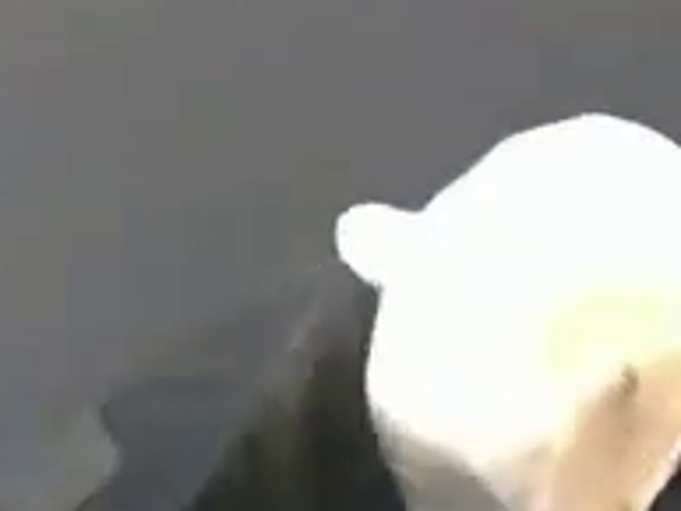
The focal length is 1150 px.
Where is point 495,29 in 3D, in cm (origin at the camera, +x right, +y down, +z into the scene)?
(1.6, -2.2, 11.1)

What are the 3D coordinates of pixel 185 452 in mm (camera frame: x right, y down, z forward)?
(-9, 12, 72)

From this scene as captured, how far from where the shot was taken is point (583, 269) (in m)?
0.09

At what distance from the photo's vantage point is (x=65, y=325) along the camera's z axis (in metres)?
0.10

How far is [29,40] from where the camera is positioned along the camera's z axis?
113mm

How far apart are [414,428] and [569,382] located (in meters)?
0.01

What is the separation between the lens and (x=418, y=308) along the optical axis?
0.10 m

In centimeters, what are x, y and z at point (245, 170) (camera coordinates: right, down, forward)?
(-0.9, -0.8, 10.8)

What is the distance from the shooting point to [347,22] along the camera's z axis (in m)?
0.11

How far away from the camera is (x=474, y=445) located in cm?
9.2

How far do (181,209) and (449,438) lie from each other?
0.110 feet

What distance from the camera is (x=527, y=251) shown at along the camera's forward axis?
0.10m

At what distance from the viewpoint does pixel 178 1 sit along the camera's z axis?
114 millimetres

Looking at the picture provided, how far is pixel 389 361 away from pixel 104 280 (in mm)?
29

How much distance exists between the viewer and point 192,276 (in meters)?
0.11

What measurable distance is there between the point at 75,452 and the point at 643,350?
4.5 centimetres
